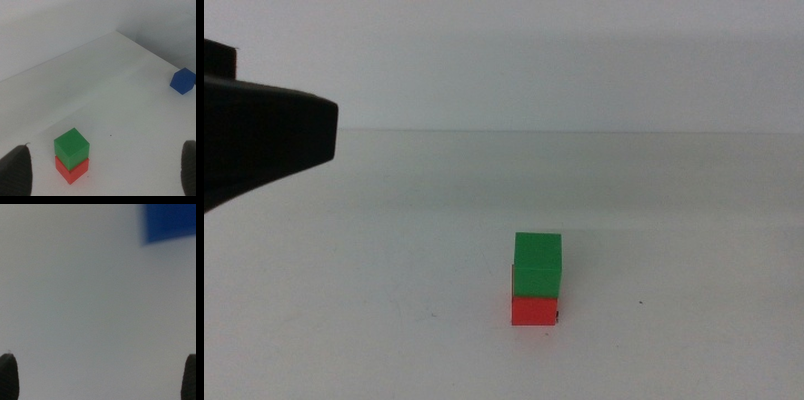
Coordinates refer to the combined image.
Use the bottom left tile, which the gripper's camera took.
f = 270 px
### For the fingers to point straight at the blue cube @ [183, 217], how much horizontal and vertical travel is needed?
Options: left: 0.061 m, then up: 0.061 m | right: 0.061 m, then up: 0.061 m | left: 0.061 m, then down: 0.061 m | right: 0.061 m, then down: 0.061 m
right: 0.061 m, then up: 0.061 m

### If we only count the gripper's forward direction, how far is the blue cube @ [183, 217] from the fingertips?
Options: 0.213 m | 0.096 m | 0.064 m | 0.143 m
0.096 m

